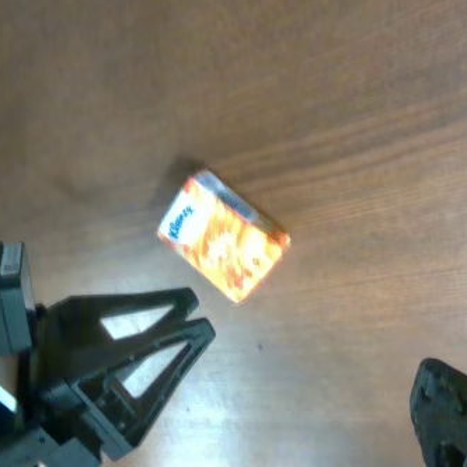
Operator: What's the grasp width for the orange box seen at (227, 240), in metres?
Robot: 0.075 m
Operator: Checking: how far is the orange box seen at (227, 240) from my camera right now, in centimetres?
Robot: 29.0 cm
